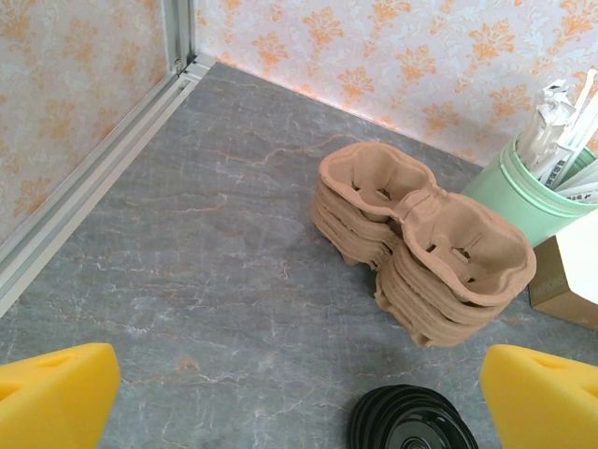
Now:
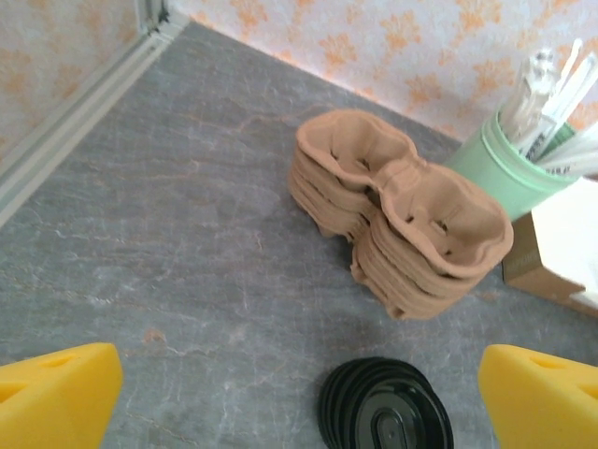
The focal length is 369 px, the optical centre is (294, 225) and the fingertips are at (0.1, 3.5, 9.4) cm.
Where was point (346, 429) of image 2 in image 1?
out of view
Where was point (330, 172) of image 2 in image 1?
[352, 204]
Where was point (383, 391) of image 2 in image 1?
[411, 420]
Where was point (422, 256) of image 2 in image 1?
[445, 285]
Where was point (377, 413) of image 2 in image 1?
[406, 442]
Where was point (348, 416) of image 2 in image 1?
[378, 443]
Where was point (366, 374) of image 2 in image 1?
[394, 402]
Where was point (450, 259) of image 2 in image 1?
[473, 287]
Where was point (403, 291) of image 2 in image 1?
[427, 318]
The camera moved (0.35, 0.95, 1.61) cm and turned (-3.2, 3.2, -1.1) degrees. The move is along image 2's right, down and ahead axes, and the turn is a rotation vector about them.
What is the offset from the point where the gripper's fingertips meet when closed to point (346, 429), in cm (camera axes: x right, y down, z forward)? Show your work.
In image 1: out of view, so can't triangulate
Estimated depth ~ 26.9 cm
Right of the camera = (x - centre x) * depth / focal length = (346 - 294) * 26.9 / 369 = 3.8 cm
Down from the camera = (y - centre y) * depth / focal length = (429 - 225) * 26.9 / 369 = 14.9 cm
Offset = (right, down, depth) - fingertips = (3.8, 14.9, 26.9) - (0.1, 3.5, 9.4) = (3.7, 11.4, 17.5) cm
Is that point where the fingertips would close? no
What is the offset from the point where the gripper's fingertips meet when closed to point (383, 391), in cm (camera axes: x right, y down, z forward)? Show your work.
In image 1: (411, 420)
Lens distortion: small
Corrected for the turn = (411, 420) rotated by (3.2, -3.2, 1.1) degrees = (382, 394)
Parallax in y = 394 - 391 = 3 px, too small to triangulate
Estimated depth ~ 29.4 cm
Right of the camera = (x - centre x) * depth / focal length = (383 - 294) * 29.4 / 369 = 7.1 cm
Down from the camera = (y - centre y) * depth / focal length = (391 - 225) * 29.4 / 369 = 13.2 cm
Offset = (right, down, depth) - fingertips = (7.1, 13.2, 29.4) - (0.1, 3.5, 9.4) = (7.0, 9.7, 20.0) cm
Is that point where the fingertips would close? no
